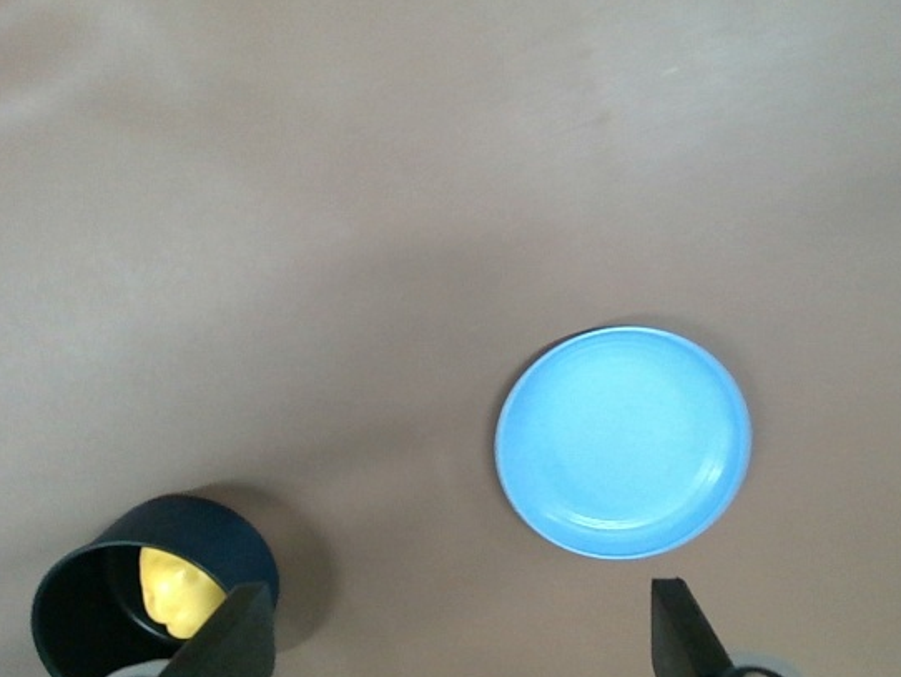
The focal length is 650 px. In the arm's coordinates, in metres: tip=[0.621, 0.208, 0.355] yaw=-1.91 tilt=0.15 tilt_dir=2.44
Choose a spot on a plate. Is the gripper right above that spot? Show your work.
Plate: at (624, 448)
Where the gripper would land: (509, 316)
Error right in the picture: about 0.091 m
Error up in the picture: about -0.107 m
Picture right, in the arm's axes = (cos(yaw), sin(yaw)) = (cos(-1.91), sin(-1.91)) = (-0.333, -0.943)
Picture up, in the arm's axes = (-sin(yaw), cos(yaw)) = (0.943, -0.333)
Move = error right * picture right + error up * picture up = 0.091 * (-0.333, -0.943) + (-0.107) * (0.943, -0.333) = (-0.131, -0.050) m
Target = tip + move = (0.621, 0.208) + (-0.131, -0.050) = (0.490, 0.158) m
Distance to move = sqrt((-0.131)^2 + (-0.050)^2) = 0.140 m
Lined up (within 0.02 m)? 0.140 >= 0.02, so no
